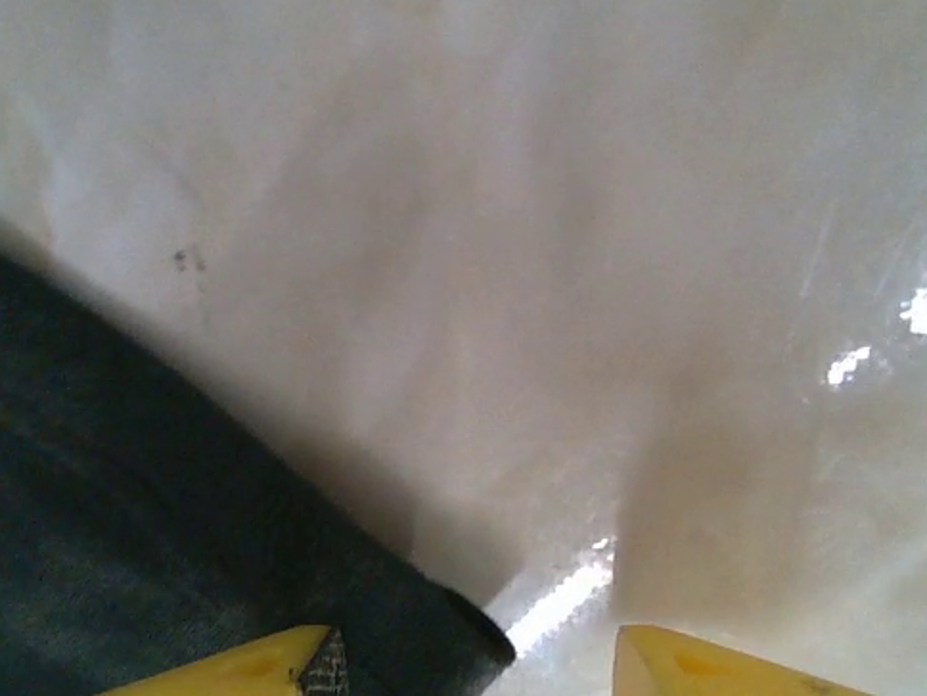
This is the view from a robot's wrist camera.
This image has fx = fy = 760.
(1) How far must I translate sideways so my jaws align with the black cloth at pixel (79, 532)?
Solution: 5.3 centimetres left
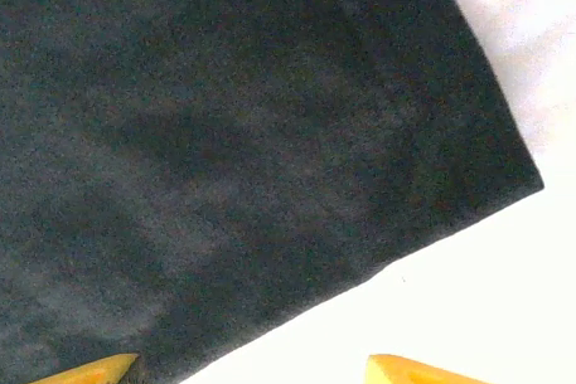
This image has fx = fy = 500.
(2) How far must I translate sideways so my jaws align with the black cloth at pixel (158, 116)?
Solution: 2.7 centimetres left
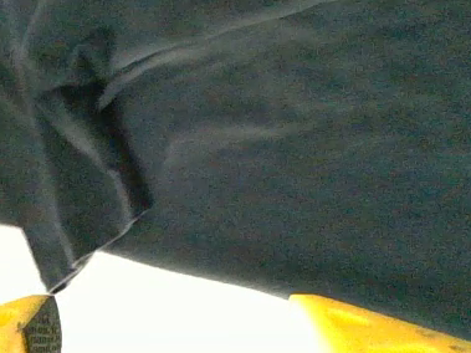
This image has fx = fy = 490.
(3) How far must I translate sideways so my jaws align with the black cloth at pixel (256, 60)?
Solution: 3.4 centimetres right
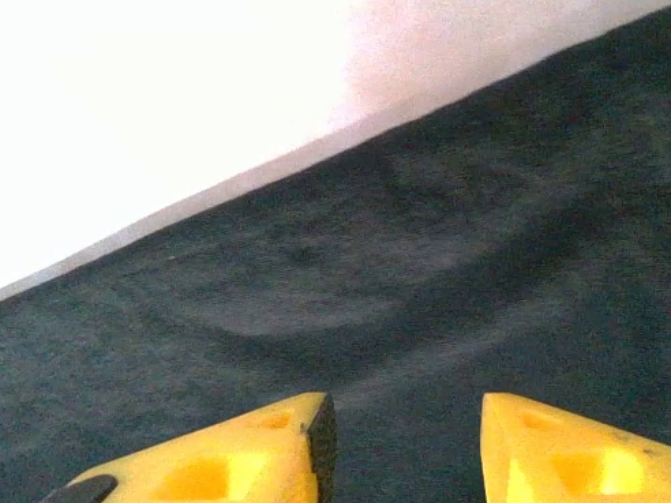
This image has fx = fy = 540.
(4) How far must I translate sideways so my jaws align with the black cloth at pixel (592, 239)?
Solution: 3.9 centimetres right
